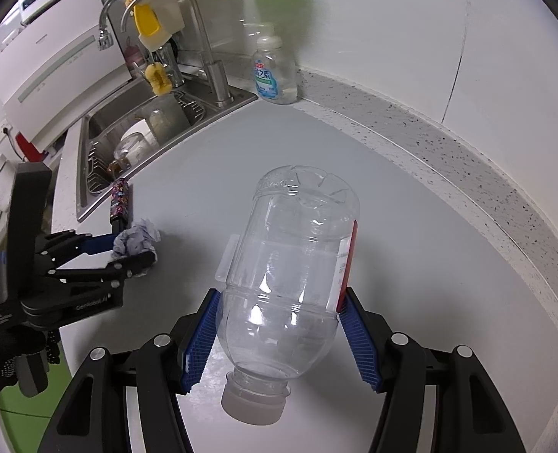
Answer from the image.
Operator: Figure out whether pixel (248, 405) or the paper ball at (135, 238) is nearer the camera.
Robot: pixel (248, 405)
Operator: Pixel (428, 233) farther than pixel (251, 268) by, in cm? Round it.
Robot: 11 cm
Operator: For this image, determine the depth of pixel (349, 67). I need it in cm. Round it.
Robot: 27 cm
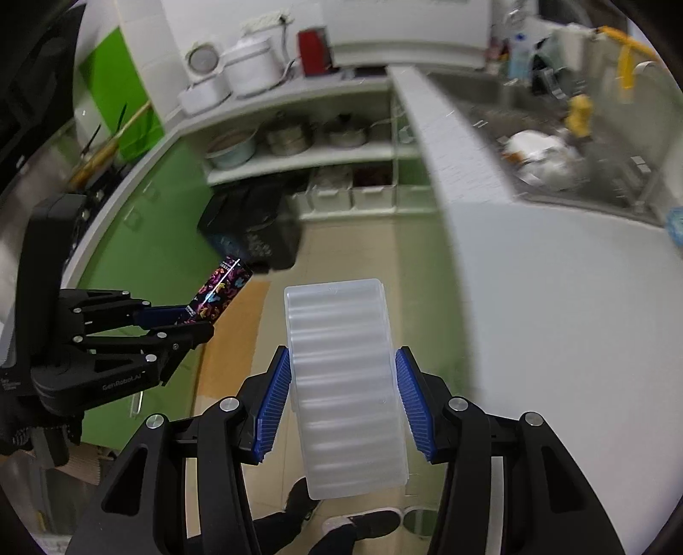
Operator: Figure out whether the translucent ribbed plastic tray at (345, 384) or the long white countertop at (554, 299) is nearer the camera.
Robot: the translucent ribbed plastic tray
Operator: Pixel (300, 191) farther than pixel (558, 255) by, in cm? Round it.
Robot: 106 cm
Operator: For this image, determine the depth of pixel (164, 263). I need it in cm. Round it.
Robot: 86 cm
